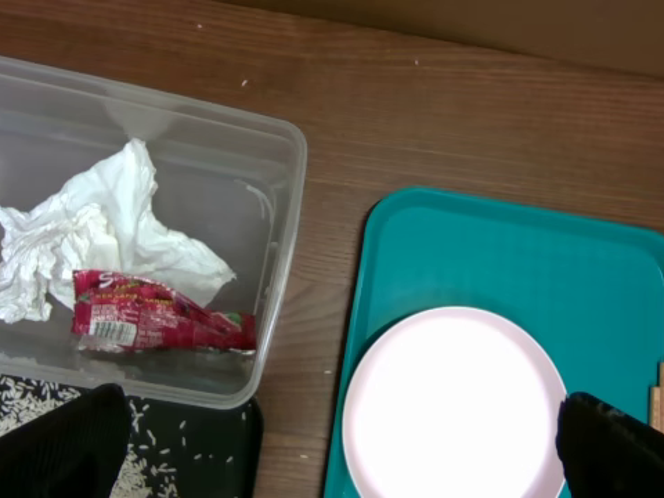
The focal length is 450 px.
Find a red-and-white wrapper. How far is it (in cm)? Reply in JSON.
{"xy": [133, 316], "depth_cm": 32.8}
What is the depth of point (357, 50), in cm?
42.5
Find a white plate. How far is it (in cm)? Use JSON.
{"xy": [457, 389], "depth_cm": 37.3}
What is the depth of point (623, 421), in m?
0.08
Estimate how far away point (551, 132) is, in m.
0.43
